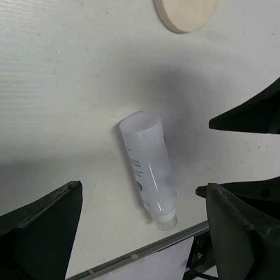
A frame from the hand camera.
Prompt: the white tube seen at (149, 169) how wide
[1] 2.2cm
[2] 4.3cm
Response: 2

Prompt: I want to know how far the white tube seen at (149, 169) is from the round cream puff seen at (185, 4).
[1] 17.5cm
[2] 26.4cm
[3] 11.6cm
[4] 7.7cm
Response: 1

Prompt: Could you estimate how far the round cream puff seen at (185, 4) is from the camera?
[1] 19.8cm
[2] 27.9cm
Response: 2

